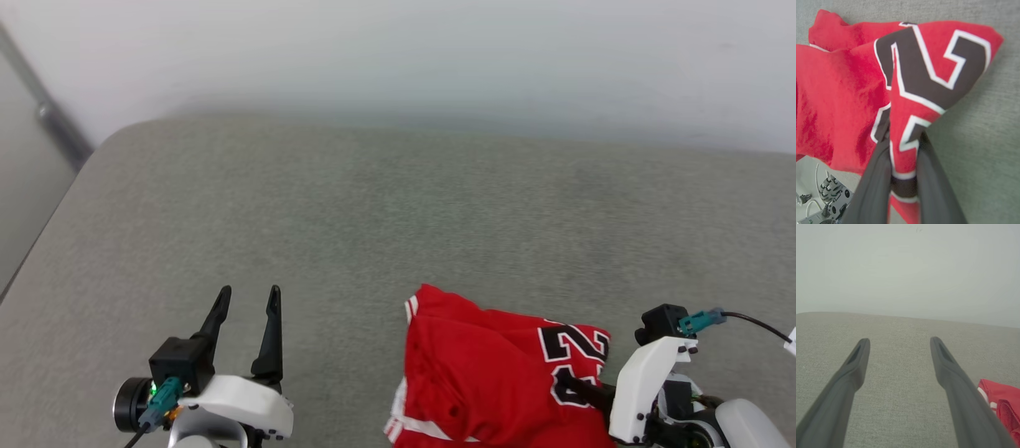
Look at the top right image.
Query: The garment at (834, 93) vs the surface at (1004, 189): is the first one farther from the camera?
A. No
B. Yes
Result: B. Yes
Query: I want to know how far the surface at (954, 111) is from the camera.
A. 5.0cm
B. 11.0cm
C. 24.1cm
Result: B. 11.0cm
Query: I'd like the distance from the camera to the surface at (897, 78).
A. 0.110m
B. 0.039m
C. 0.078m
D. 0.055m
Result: C. 0.078m
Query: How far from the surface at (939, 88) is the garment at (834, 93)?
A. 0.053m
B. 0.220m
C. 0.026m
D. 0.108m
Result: D. 0.108m
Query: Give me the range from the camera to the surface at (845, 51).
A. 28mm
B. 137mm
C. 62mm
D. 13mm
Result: B. 137mm
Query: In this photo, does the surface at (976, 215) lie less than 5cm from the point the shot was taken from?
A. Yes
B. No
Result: B. No
